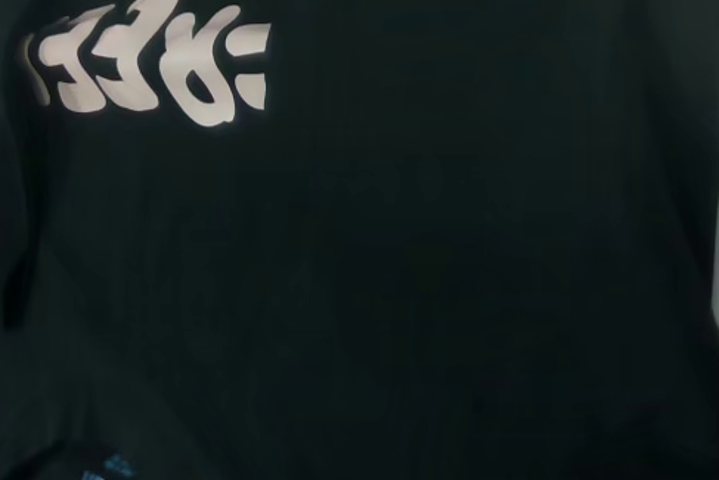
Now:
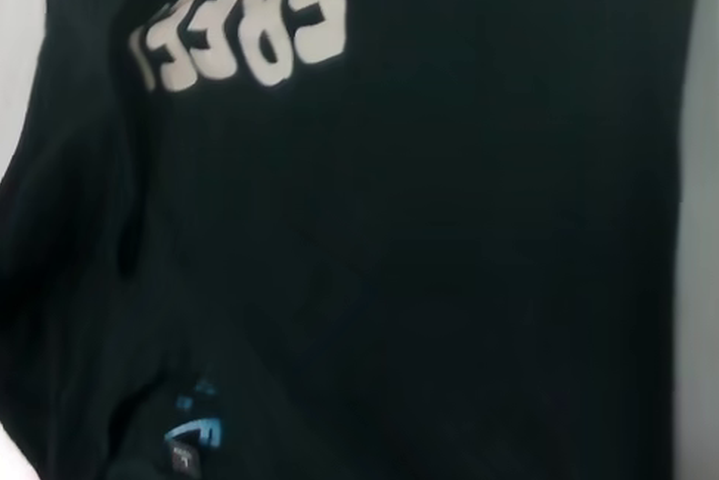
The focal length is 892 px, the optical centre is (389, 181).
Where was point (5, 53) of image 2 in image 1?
out of view
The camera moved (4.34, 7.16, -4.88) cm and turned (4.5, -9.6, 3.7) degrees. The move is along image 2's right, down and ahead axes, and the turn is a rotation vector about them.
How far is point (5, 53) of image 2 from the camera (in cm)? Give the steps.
In image 1: out of view, so can't triangulate
Depth by eye ≈ 66.1 cm
